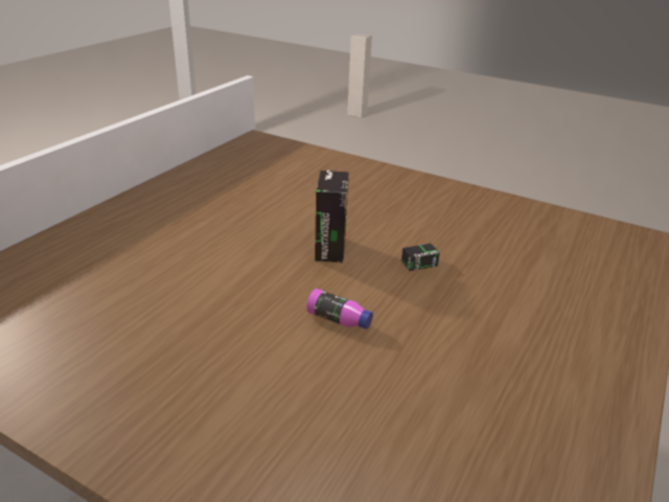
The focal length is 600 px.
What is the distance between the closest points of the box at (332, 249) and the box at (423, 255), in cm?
11.3
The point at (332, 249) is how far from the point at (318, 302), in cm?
18.3
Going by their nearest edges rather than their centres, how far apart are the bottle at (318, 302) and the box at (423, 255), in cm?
18.3
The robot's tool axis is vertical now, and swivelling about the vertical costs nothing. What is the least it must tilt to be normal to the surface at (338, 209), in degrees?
90
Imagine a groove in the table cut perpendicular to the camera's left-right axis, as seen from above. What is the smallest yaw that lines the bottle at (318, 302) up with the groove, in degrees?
63
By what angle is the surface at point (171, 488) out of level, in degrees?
0
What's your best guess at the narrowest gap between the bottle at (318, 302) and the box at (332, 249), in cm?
14.0
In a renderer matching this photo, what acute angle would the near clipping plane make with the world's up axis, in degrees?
32
